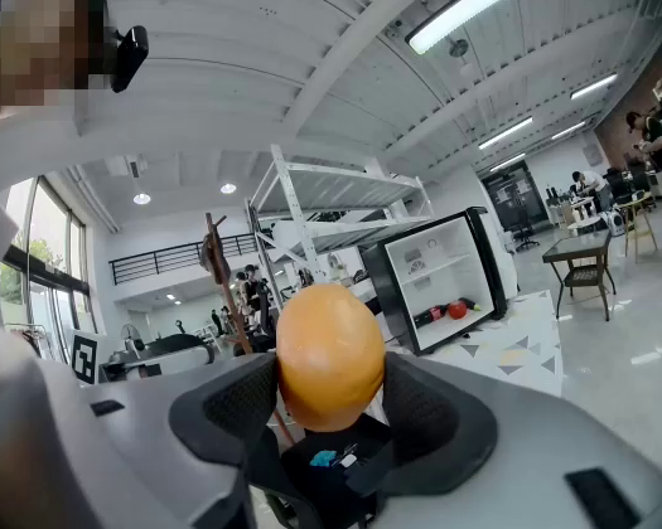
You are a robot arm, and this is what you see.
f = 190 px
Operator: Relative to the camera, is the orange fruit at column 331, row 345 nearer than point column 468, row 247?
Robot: Yes
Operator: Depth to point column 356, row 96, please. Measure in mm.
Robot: ~1654 millimeters
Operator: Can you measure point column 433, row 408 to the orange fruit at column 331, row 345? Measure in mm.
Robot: ~56 millimeters
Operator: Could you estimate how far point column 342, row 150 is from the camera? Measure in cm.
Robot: ~221.0 centimeters
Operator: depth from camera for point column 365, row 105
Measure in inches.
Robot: ~71.5 inches
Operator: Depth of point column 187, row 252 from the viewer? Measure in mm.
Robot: ~5224 millimeters
